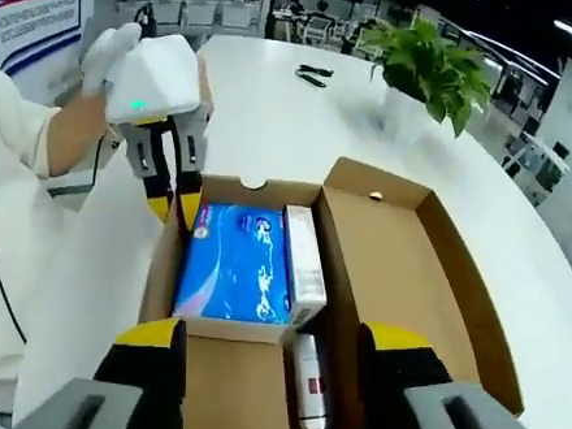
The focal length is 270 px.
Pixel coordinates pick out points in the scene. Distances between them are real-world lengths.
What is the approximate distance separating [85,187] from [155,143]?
362 millimetres

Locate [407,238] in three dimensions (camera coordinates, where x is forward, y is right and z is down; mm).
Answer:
(293, 140, 29)

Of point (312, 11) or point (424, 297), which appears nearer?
point (424, 297)

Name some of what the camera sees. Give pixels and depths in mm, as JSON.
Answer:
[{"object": "white carton", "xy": [306, 261], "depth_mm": 252}, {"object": "slim tube", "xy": [308, 384], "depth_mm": 201}, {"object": "table", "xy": [252, 79], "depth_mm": 796}, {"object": "potted plant", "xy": [428, 68], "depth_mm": 513}, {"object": "open cardboard shoe box", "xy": [228, 398], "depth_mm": 201}, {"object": "blue soft tissue pack", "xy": [234, 261], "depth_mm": 243}]

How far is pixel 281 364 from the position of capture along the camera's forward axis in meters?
0.237

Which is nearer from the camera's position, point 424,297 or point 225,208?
point 424,297

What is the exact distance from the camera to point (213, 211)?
0.283m

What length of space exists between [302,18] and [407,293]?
17.602 ft

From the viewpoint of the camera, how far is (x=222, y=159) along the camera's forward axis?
45.5cm

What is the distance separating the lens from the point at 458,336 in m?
0.218

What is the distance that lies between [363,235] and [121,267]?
26.8cm

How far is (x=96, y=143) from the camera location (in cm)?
31.7

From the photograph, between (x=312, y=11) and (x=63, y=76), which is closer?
(x=63, y=76)

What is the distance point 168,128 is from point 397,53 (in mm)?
556

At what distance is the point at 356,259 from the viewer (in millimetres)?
235

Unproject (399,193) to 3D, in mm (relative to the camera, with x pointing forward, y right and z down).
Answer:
(326, 144, -26)

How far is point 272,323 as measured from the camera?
0.701 feet

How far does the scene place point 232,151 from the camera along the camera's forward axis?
1.570 feet
